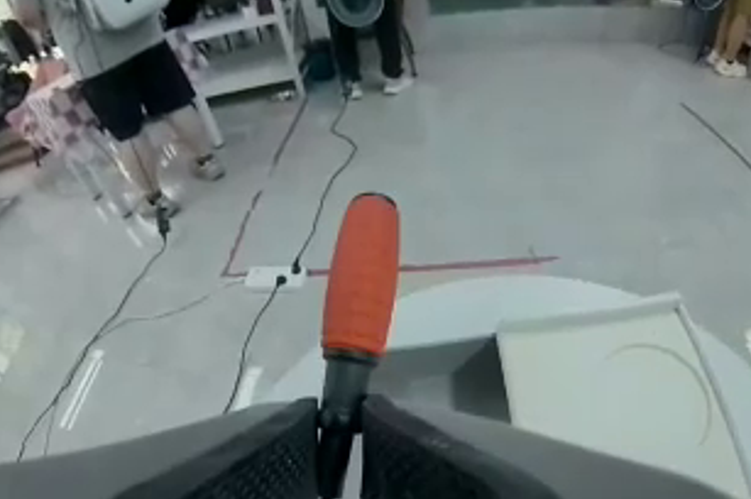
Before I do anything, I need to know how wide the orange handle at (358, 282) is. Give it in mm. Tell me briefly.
The width of the orange handle at (358, 282) is 22 millimetres.
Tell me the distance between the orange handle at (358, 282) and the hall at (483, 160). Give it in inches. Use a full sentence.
The segment joining the orange handle at (358, 282) and the hall at (483, 160) has a length of 61.9 inches.
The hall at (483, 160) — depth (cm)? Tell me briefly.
The hall at (483, 160) is at a depth of 155.1 centimetres.
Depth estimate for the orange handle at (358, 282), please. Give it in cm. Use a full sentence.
In camera coordinates, the orange handle at (358, 282) has a depth of 11.7 centimetres.
